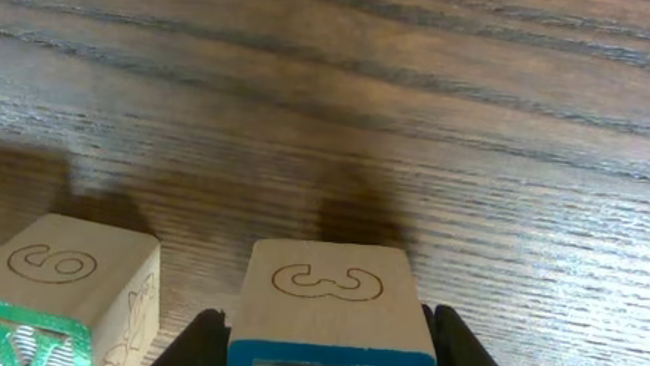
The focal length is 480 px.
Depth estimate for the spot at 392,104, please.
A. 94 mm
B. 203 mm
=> A
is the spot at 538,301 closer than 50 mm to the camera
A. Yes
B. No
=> B
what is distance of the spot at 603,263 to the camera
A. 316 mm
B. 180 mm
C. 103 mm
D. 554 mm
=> C
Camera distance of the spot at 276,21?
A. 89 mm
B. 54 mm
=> A
